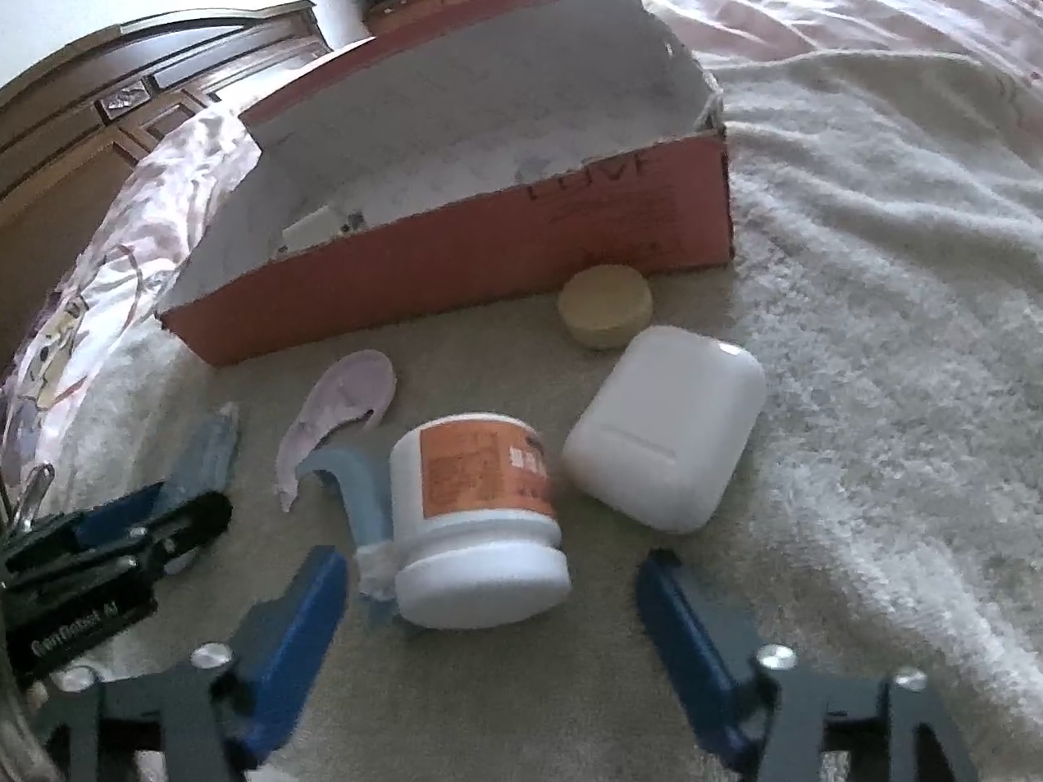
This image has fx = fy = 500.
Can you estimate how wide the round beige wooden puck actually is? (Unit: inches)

1.2 inches

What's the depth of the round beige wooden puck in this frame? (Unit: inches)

6.2 inches

